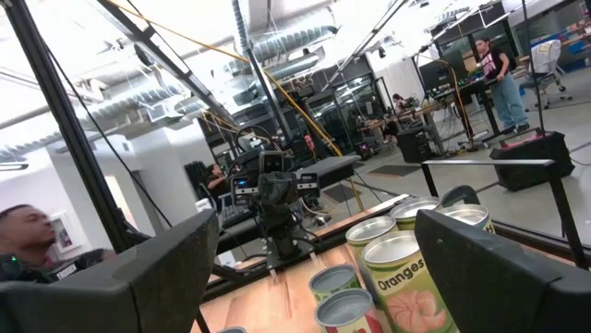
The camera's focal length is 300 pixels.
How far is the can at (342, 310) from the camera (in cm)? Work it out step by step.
True size ~ 6.4 cm
Endpoints: (316, 310), (375, 310)
Apparent size = 375 - 316 = 59 px
Depth = focal length * true size / apparent size = 300 * 6.4 / 59 = 32.5 cm
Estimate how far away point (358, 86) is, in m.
5.222
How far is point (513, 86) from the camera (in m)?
4.014
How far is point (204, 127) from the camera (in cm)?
494.4
